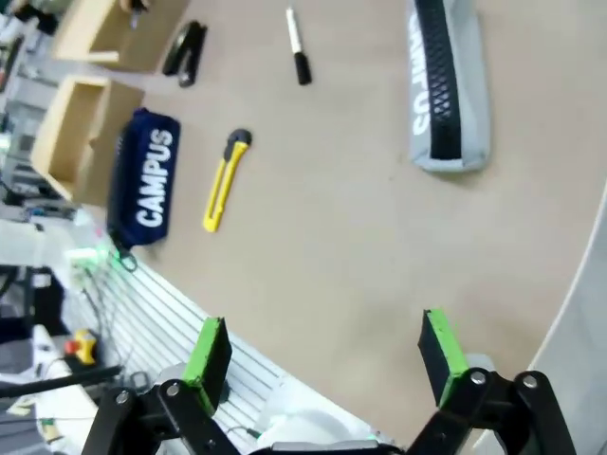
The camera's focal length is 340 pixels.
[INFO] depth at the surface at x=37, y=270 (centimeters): 181.2
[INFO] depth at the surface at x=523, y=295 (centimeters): 28.9
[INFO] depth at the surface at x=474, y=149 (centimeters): 26.2
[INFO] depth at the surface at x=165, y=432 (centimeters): 9.3
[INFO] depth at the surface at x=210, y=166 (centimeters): 48.0
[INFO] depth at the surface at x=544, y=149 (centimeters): 28.2
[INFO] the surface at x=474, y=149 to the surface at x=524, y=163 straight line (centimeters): 8.2
